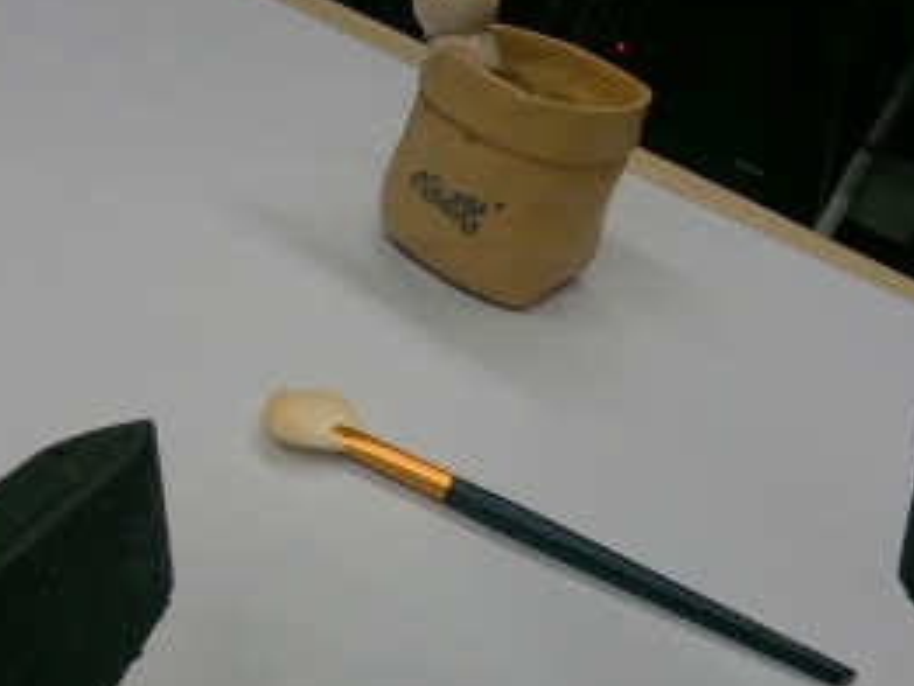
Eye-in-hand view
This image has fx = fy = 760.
Does the tan pot at x=516, y=141 measure less than 4 centimetres from side to side?

no

